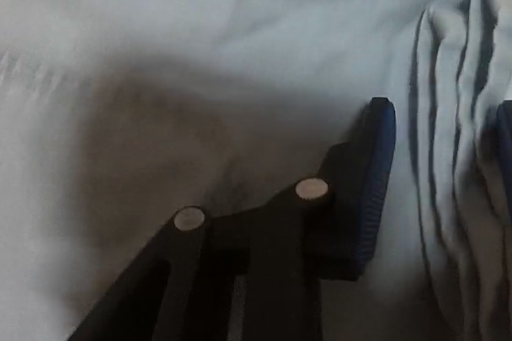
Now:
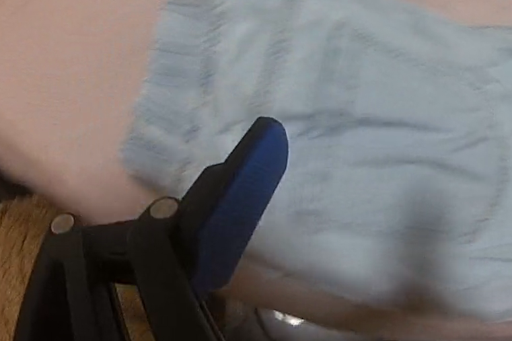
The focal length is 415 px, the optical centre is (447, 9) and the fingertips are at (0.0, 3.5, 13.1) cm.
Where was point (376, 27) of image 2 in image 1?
out of view
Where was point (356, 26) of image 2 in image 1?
out of view
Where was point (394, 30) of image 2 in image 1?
[14, 10]
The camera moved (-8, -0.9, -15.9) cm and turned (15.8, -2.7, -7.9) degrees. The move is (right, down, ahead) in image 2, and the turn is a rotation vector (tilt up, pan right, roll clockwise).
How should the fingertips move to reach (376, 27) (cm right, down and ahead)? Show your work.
Match in image 1: out of view, so can't triangulate
Estimated depth ≈ 21.3 cm
Right of the camera = (x - centre x) * depth / focal length = (376 - 447) * 21.3 / 415 = -3.6 cm
Down from the camera = (y - centre y) * depth / focal length = (27 - 9) * 21.3 / 415 = 0.9 cm
Offset = (right, down, depth) - fingertips = (-3.6, 0.9, 21.3) - (0.0, 3.5, 13.1) = (-3.6, -2.6, 8.2) cm
Between the fingers? no
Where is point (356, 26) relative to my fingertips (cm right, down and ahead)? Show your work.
Match in image 1: out of view, so can't triangulate
Estimated depth ≈ 20.6 cm
Right of the camera = (x - centre x) * depth / focal length = (356 - 447) * 20.6 / 415 = -4.5 cm
Down from the camera = (y - centre y) * depth / focal length = (26 - 9) * 20.6 / 415 = 0.8 cm
Offset = (right, down, depth) - fingertips = (-4.5, 0.8, 20.6) - (0.0, 3.5, 13.1) = (-4.5, -2.7, 7.5) cm
Between the fingers? no
